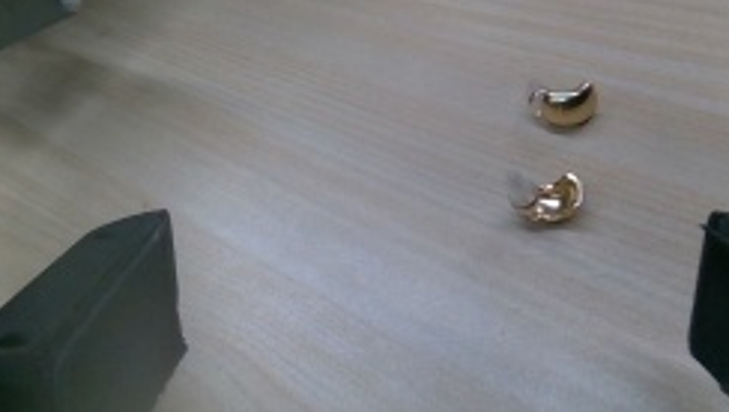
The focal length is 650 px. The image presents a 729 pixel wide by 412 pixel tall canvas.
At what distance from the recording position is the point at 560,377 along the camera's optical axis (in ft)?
0.40

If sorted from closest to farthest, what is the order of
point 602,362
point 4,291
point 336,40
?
point 602,362
point 4,291
point 336,40

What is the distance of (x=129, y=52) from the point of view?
8.39 inches

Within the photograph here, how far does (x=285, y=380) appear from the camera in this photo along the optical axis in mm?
134

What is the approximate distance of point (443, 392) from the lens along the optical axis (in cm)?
12.5

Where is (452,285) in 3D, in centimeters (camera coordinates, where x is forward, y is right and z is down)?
(13.8, 1.9, 1.7)

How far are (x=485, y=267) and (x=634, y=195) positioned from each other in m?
0.04

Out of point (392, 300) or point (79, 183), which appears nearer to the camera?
point (392, 300)

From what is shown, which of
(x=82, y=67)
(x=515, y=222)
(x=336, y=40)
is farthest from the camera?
(x=82, y=67)

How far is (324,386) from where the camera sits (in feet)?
0.43

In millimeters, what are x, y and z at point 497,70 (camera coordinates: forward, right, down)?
(169, 35, -35)

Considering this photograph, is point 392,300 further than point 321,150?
No

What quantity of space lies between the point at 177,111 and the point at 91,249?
0.11 meters

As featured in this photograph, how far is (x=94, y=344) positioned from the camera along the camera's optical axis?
7.2cm

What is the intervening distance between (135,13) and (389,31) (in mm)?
95

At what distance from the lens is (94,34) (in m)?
0.22

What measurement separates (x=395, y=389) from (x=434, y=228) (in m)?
0.04

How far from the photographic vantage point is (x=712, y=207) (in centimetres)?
13.3

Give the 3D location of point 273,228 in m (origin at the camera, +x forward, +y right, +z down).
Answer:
(0.158, -0.022, 0.005)

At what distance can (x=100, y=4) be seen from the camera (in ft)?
0.77

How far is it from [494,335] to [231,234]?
0.07m
